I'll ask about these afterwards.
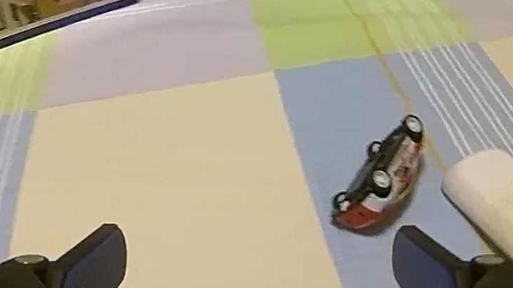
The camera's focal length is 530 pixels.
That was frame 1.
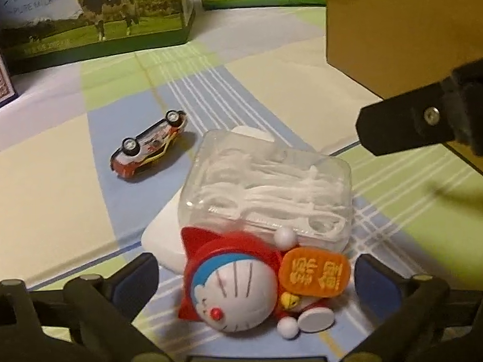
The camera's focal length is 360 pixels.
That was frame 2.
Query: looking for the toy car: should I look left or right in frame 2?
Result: left
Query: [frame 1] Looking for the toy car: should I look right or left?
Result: right
